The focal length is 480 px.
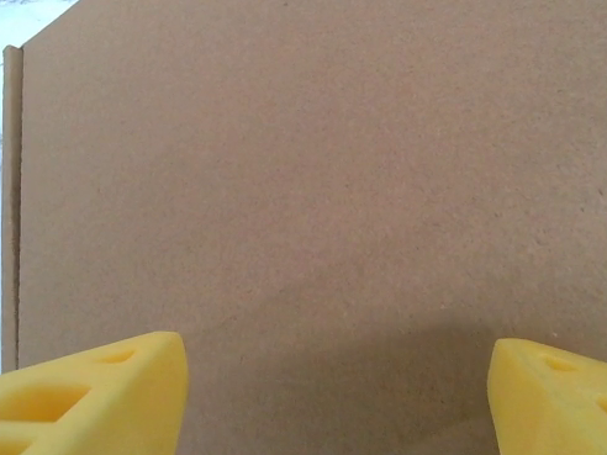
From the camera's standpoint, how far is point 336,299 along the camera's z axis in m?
0.115

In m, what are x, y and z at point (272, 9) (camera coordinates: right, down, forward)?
(-0.010, -0.067, 0.145)

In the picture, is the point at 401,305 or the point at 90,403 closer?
the point at 90,403

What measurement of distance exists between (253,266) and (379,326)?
0.038 m

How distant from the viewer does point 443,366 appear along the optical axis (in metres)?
0.100

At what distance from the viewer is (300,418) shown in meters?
0.114

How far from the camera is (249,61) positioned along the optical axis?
0.145 metres

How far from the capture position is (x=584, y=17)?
9.9 centimetres

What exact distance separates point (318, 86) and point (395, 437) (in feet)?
0.291

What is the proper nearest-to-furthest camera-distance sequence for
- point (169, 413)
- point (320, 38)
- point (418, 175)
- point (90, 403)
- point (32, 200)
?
point (90, 403) → point (169, 413) → point (418, 175) → point (320, 38) → point (32, 200)

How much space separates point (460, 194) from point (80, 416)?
0.269ft

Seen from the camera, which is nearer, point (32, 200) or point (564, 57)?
point (564, 57)

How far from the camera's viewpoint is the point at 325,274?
0.118m

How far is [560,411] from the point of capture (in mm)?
65

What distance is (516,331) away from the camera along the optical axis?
0.095 m

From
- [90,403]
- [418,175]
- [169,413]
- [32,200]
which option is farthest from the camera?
[32,200]

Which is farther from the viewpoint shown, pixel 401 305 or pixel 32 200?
pixel 32 200

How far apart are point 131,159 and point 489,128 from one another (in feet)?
0.367

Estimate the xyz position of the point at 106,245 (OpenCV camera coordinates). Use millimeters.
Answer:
(-62, 6, 156)

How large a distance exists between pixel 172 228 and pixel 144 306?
0.077ft

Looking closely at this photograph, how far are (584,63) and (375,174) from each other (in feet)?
0.168

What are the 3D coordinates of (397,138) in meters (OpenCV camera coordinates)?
(0.023, -0.022, 0.116)

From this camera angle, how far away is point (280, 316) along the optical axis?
121mm
